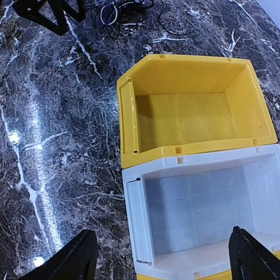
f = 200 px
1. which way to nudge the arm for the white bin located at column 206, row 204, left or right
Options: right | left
right
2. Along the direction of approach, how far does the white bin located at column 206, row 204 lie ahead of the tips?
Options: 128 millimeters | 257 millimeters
128 millimeters
